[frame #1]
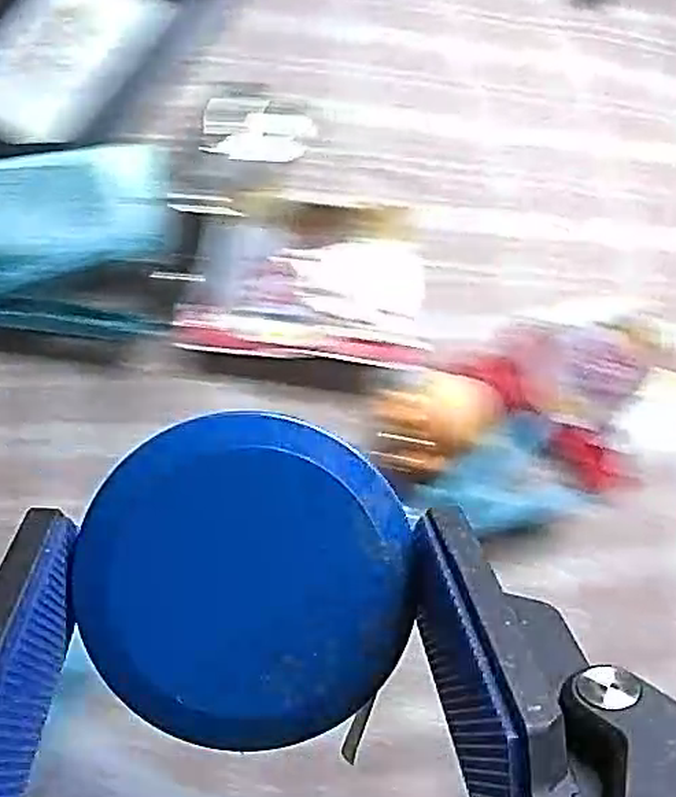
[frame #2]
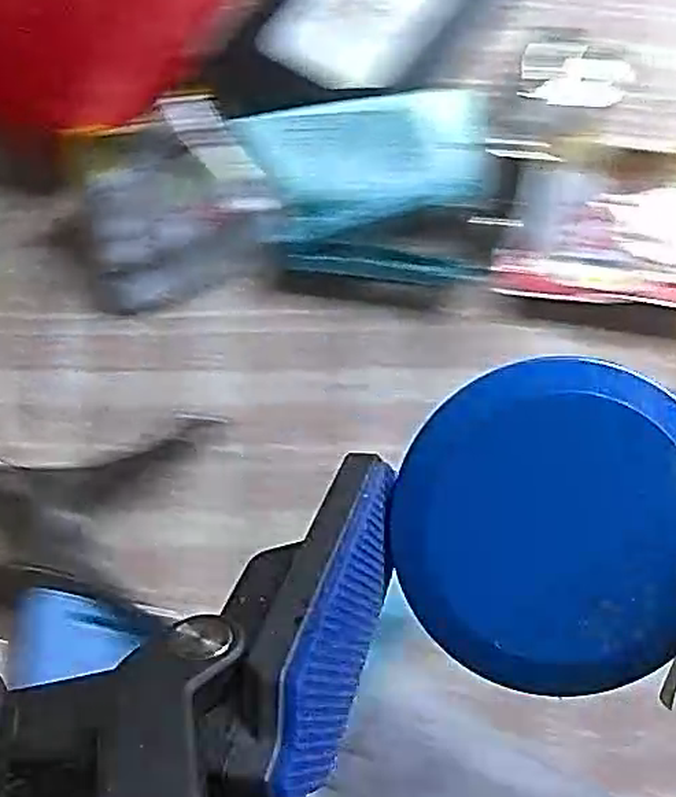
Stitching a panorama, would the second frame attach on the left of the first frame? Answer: yes
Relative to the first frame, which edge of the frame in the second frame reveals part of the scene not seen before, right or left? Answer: left
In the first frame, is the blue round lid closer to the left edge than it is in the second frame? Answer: yes
